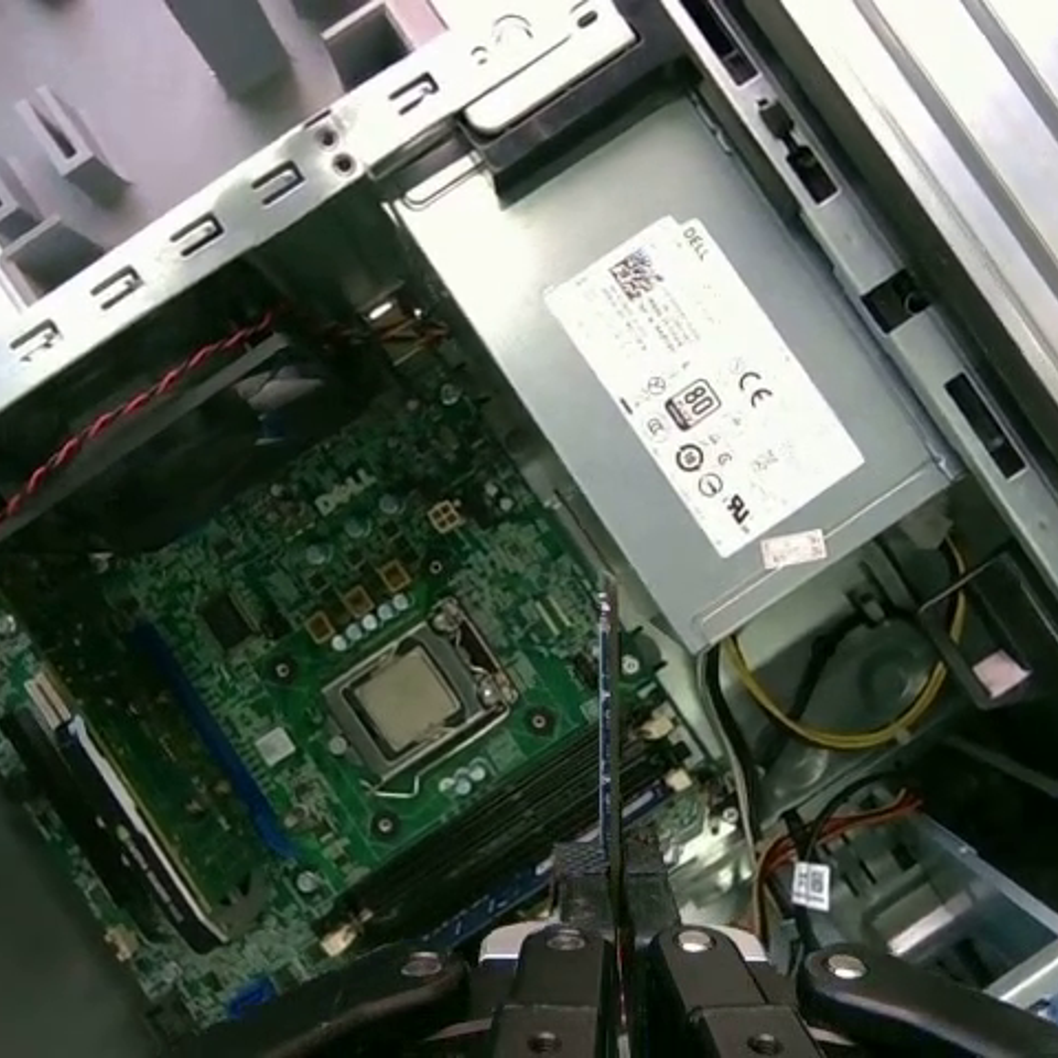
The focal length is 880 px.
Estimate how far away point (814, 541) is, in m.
0.212
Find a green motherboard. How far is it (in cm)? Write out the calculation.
Pixel: (314, 682)
Edges: (45, 832), (548, 510)
Span in pixels = √((548 − 45)² + (832 − 510)²) = 597 px
True span ≈ 24.2 cm
Depth = focal length × true span ÷ span in pixels = 880 × 24.2 ÷ 597 = 35.7 cm
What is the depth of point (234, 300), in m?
0.218
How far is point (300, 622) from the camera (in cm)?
35.3
